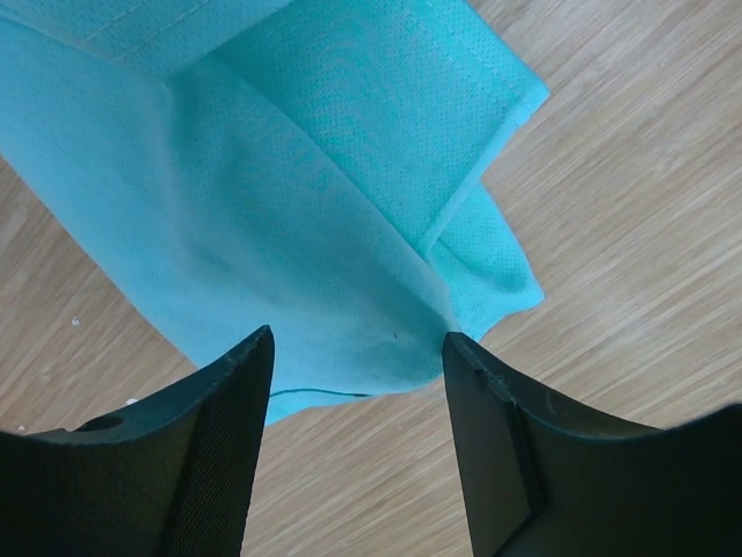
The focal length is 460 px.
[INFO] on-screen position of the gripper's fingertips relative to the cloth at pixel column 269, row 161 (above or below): Below
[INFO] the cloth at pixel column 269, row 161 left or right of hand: Left
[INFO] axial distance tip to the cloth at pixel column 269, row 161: 4 centimetres
